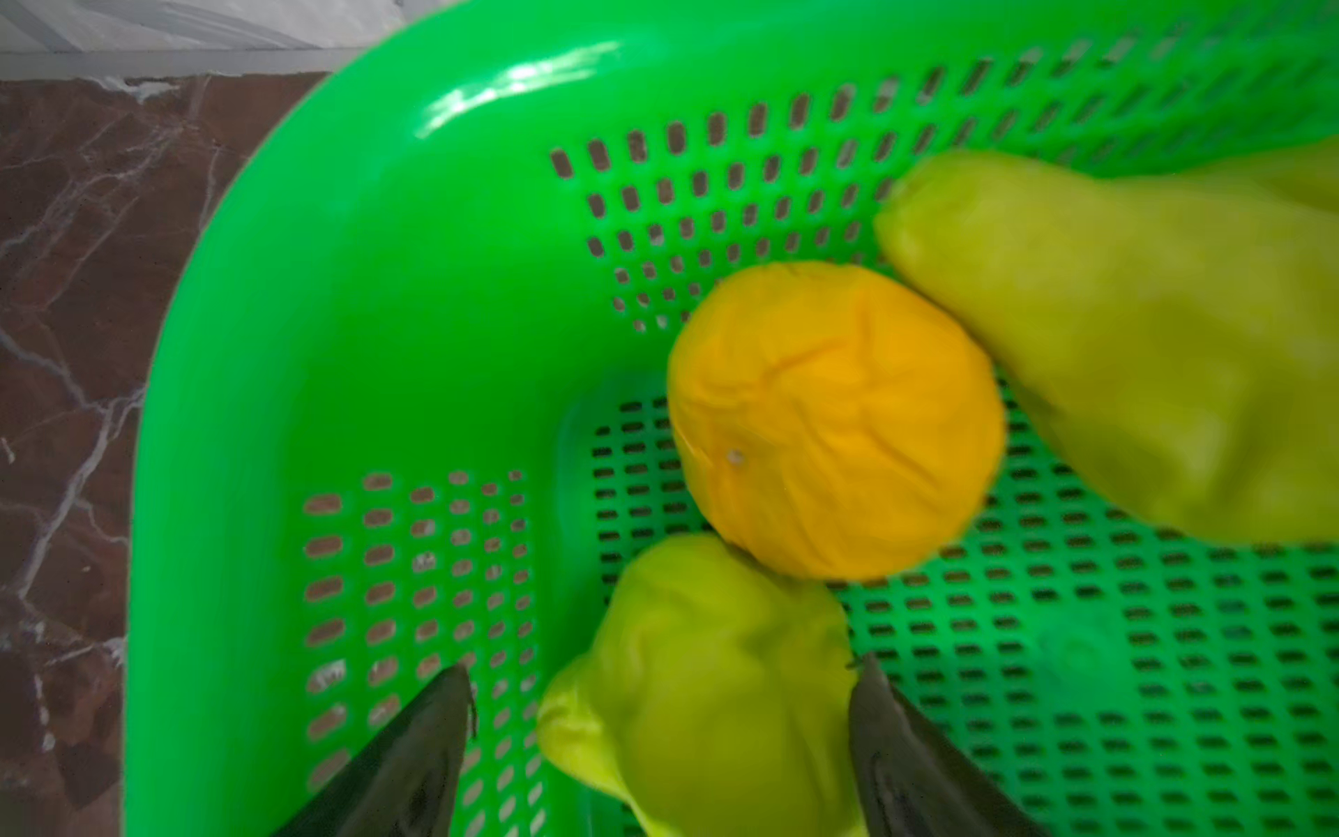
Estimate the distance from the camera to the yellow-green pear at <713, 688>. Around 3.4 inches
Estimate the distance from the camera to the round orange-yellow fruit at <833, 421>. Around 3.4 inches
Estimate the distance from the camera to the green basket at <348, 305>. Around 3.5 inches
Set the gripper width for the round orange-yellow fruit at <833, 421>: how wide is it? Around 2.7 inches
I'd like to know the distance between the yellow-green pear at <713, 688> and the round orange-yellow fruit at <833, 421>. Around 2.0 inches
